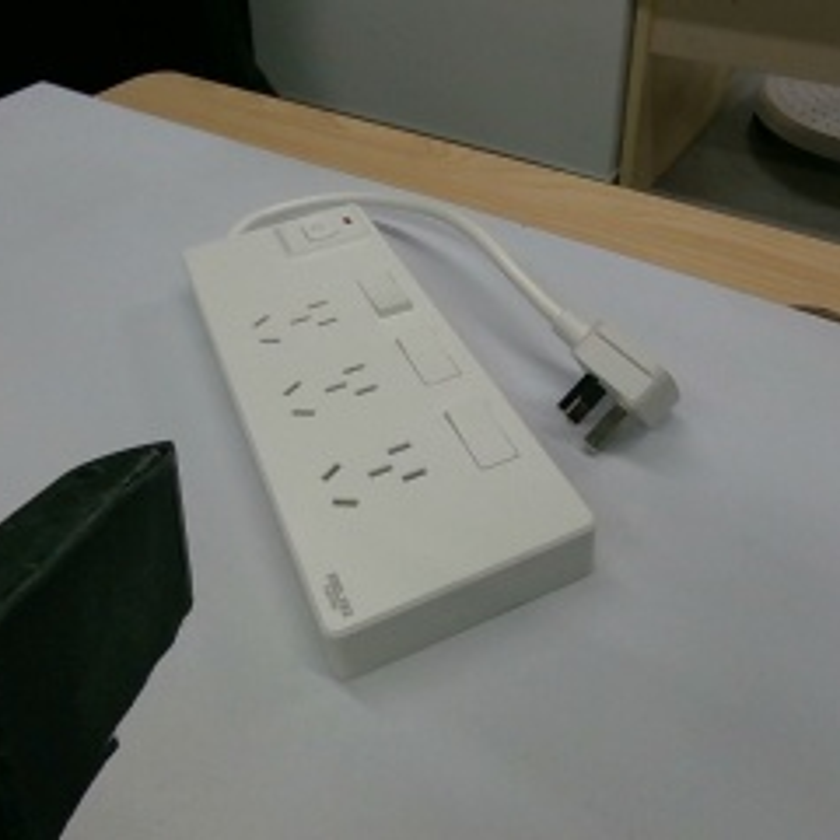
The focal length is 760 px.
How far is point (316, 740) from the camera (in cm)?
20.6
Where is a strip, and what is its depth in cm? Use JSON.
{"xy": [379, 421], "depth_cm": 25.7}
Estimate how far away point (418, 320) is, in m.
0.296
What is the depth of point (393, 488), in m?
0.237
